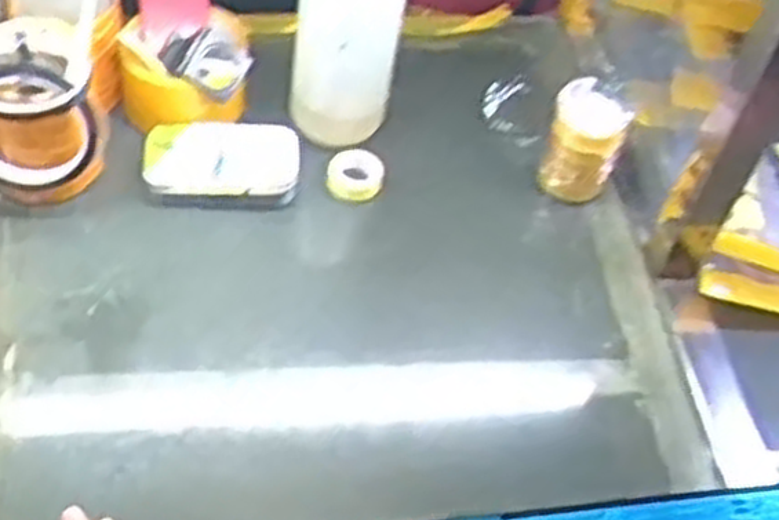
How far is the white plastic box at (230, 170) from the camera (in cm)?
77.3
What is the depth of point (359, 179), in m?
0.789
